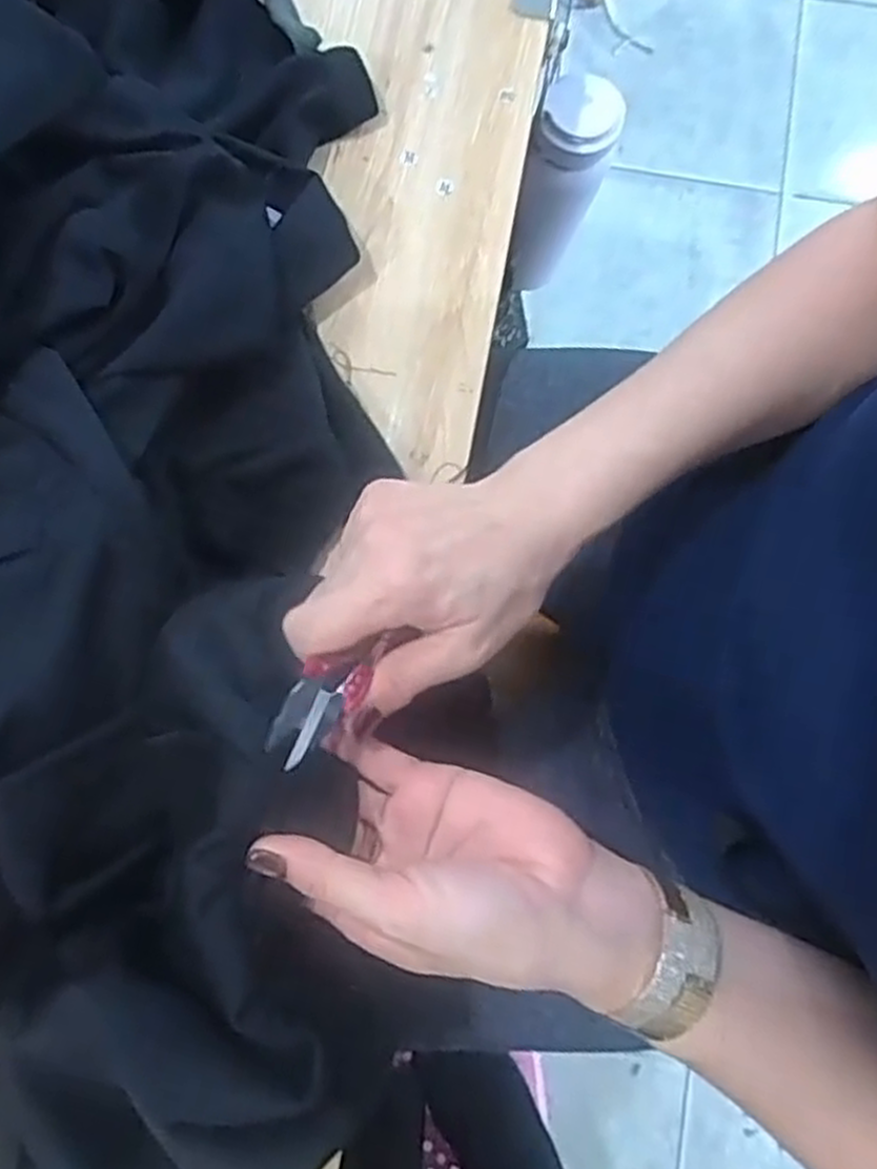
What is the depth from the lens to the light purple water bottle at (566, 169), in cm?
75.3
